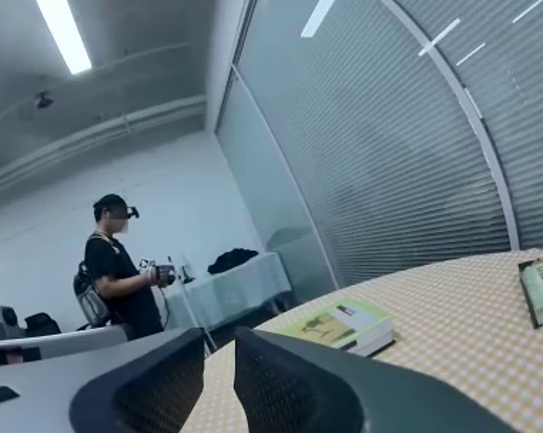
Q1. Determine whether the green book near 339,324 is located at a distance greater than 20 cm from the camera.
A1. yes

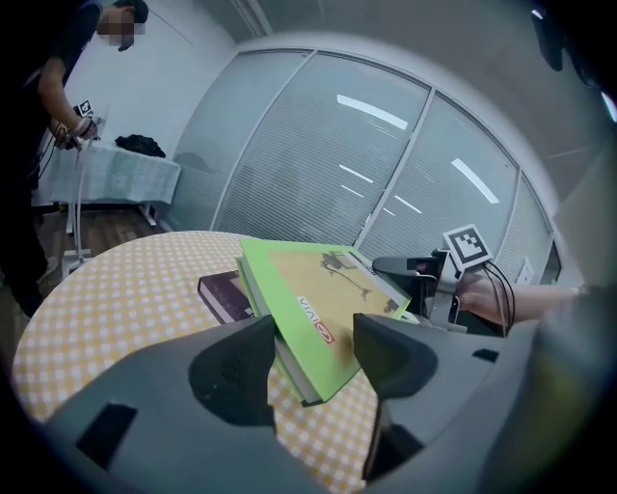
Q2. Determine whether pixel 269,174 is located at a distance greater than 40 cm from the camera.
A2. yes

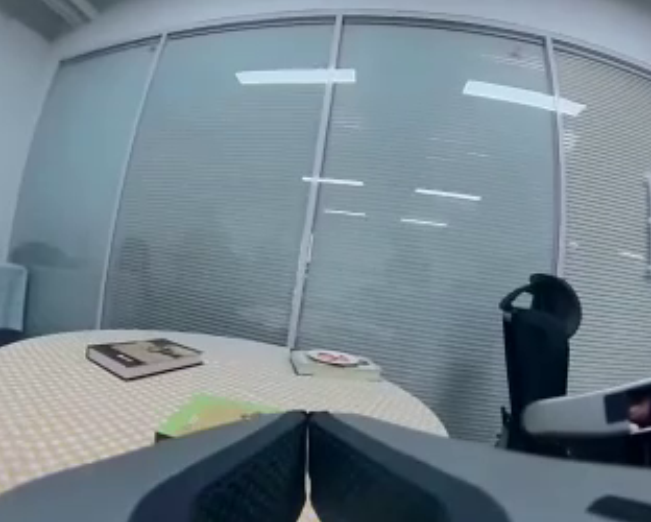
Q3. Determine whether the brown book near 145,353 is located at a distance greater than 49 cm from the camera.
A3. yes

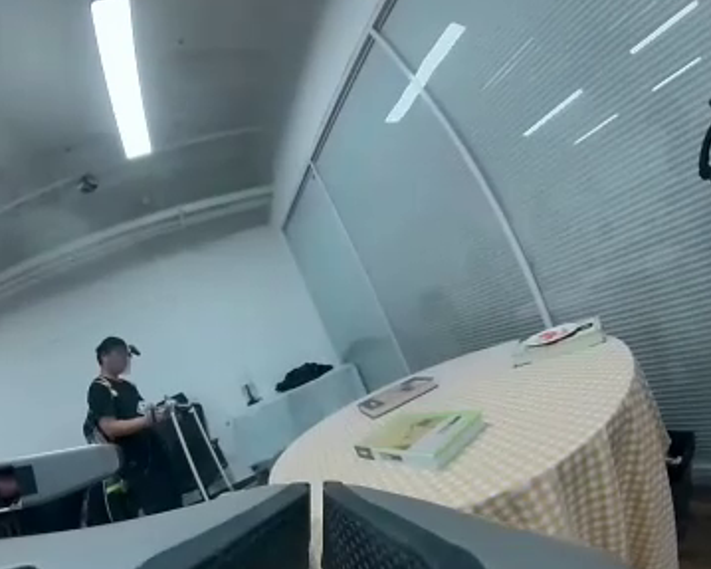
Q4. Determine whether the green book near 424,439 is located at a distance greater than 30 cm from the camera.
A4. yes

